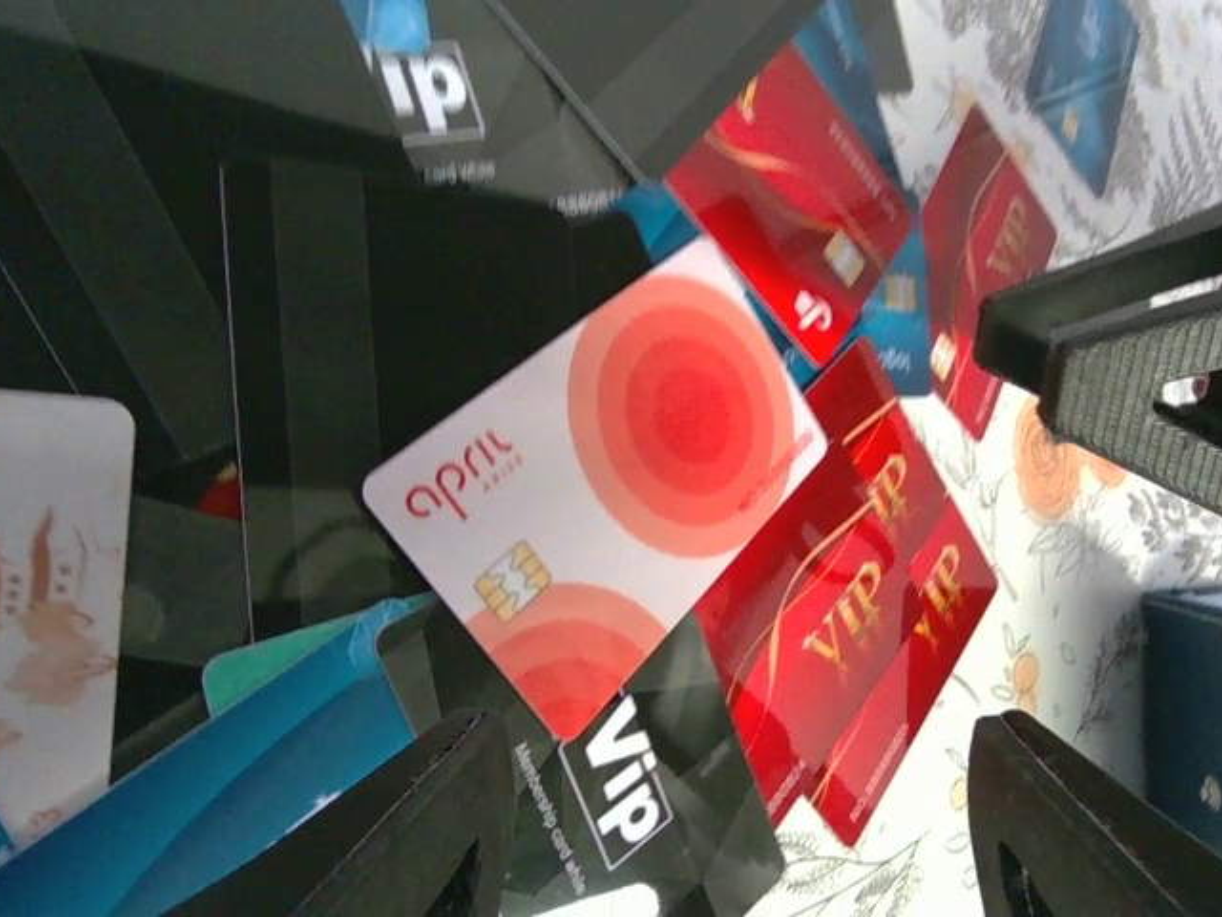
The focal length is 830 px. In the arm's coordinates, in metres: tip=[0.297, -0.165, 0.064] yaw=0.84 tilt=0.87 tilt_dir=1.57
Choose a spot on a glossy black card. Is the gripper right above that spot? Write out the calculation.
Glossy black card: at (407, 285)
Going straight down, the gripper lands at: (536, 693)
Offset right in the image ≈ -0.021 m
Offset up in the image ≈ 0.064 m
Image right, in the arm's axes = (cos(yaw), sin(yaw)) = (cos(0.84), sin(0.84)) = (0.667, 0.745)
Image up, in the arm's axes = (-sin(yaw), cos(yaw)) = (-0.745, 0.667)
Move = offset right × image right + offset up × image up = -0.021 × (0.667, 0.745) + 0.064 × (-0.745, 0.667) = (-0.062, 0.027) m
New position = tip + move = (0.297, -0.165) + (-0.062, 0.027) = (0.235, -0.138) m
Distance to move = √((-0.062)² + 0.027²) = 0.068 m
Lined up (within 0.02 m)? 0.068 ≥ 0.02, so no
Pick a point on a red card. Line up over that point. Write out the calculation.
Red card: at (783, 190)
Going straight down, the gripper lands at: (536, 693)
Offset right in the image ≈ 0.059 m
Offset up in the image ≈ 0.101 m
Image right, in the arm's axes = (cos(yaw), sin(yaw)) = (cos(0.84), sin(0.84)) = (0.667, 0.745)
Image up, in the arm's axes = (-sin(yaw), cos(yaw)) = (-0.745, 0.667)
Move = offset right × image right + offset up × image up = 0.059 × (0.667, 0.745) + 0.101 × (-0.745, 0.667) = (-0.036, 0.111) m
New position = tip + move = (0.297, -0.165) + (-0.036, 0.111) = (0.261, -0.054) m
Distance to move = √((-0.036)² + 0.111²) = 0.117 m
Lined up already (within 0.02 m)? 0.117 ≥ 0.02, so no
